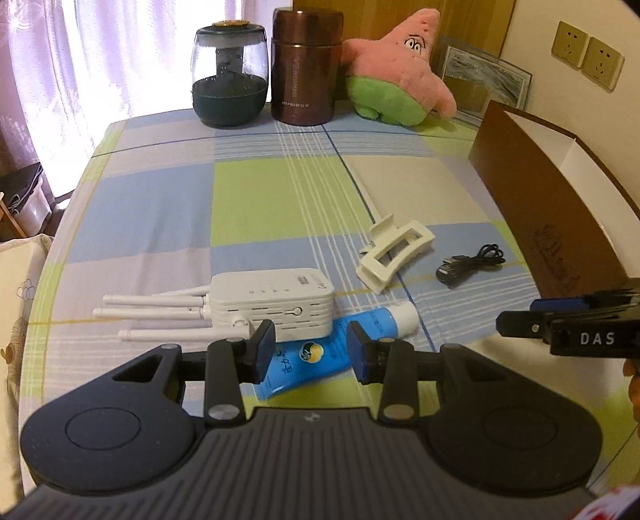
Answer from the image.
Depth reading at the surface at (455, 310) (centimetres)? A rough figure will do.
=> 26 cm
Please estimate how far the surface at (448, 97) lies from the surface at (362, 310). I need it in centimetres. A rough figure will do.
=> 43 cm
Could you estimate how far the surface at (406, 201) is from the camera (centimetres)? A rough figure will do.
=> 36 cm
Depth estimate for the surface at (448, 97), please. I need it in centimetres. A rough figure will do.
=> 45 cm
Tell me: the surface at (165, 55) or the surface at (362, 310), which is nearer the camera?
=> The surface at (362, 310)
